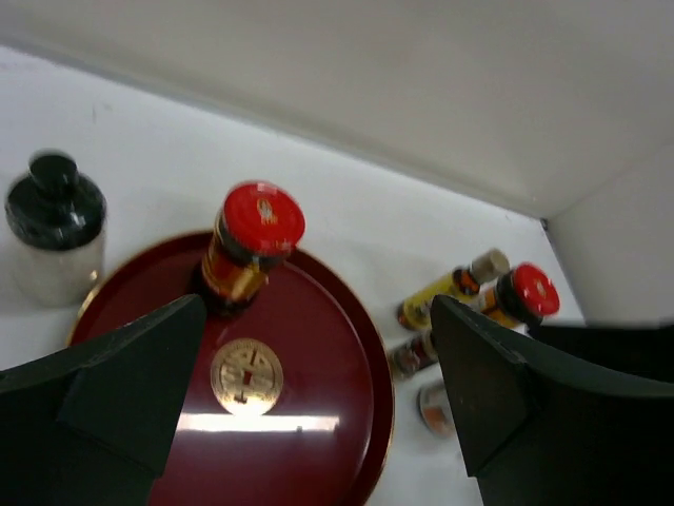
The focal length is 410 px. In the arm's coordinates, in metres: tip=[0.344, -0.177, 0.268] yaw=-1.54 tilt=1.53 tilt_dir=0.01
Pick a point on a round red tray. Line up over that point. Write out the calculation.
Round red tray: pixel (314, 450)
Spot straight below the gripper: (171, 445)
Offset right in the picture ≈ 0.126 m
Offset up in the picture ≈ 0.008 m
Picture right, in the arm's axes = (cos(yaw), sin(yaw)) = (cos(-1.54), sin(-1.54)) = (0.031, -1.000)
Picture up, in the arm's axes = (-sin(yaw), cos(yaw)) = (1.000, 0.031)
Move = offset right · picture right + offset up · picture up = 0.126 · (0.031, -1.000) + 0.008 · (1.000, 0.031) = (0.012, -0.126) m
Goal = tip + move = (0.344, -0.177) + (0.012, -0.126) = (0.356, -0.303) m
Distance to move = √(0.012² + (-0.126)²) = 0.127 m
Already lined up (within 0.02 m)? 0.127 ≥ 0.02, so no
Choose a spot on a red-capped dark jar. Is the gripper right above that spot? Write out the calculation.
Red-capped dark jar: pixel (258, 231)
Spot straight below the gripper: (171, 445)
Offset right in the picture ≈ 0.007 m
Offset up in the picture ≈ 0.121 m
Picture right, in the arm's axes = (cos(yaw), sin(yaw)) = (cos(-1.54), sin(-1.54)) = (0.031, -1.000)
Picture up, in the arm's axes = (-sin(yaw), cos(yaw)) = (1.000, 0.031)
Move = offset right · picture right + offset up · picture up = 0.007 · (0.031, -1.000) + 0.121 · (1.000, 0.031) = (0.121, -0.003) m
Goal = tip + move = (0.344, -0.177) + (0.121, -0.003) = (0.465, -0.180) m
Distance to move = √(0.121² + (-0.003)²) = 0.121 m
Lined up (within 0.02 m)? 0.121 ≥ 0.02, so no
